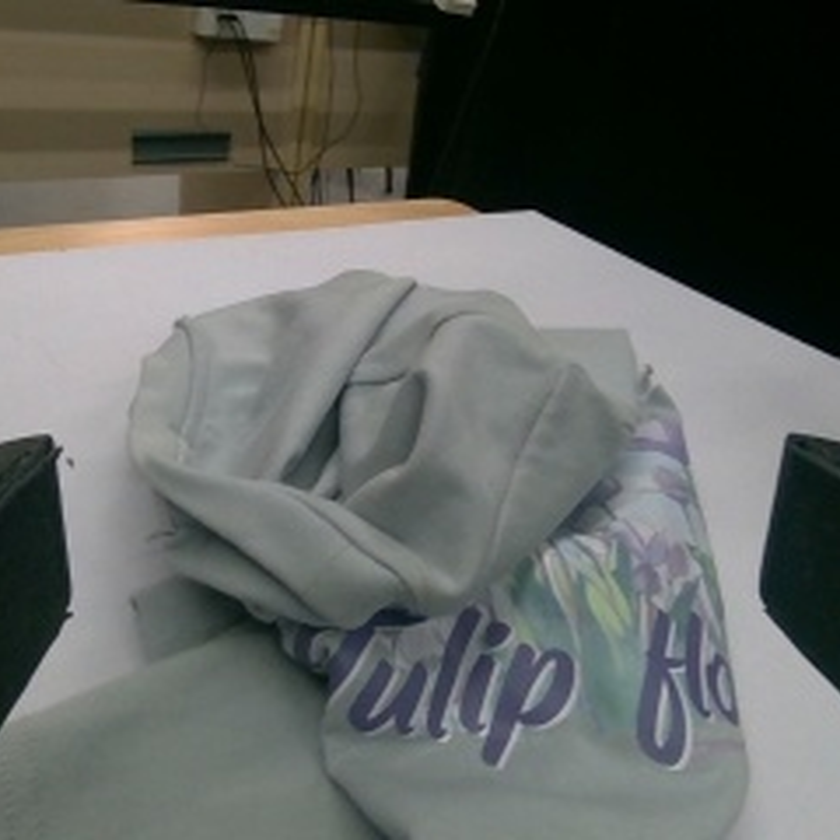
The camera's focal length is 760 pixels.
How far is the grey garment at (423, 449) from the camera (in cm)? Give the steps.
Real size ≈ 14.2 cm
Edge pixels: (131, 449), (617, 449)
Size in the image = 617 - 131 = 486 px
Depth = focal length × real size / size in the image = 760 × 14.2 / 486 = 22.2 cm
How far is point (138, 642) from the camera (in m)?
0.223
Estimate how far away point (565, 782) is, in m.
0.180
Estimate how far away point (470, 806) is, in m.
0.174
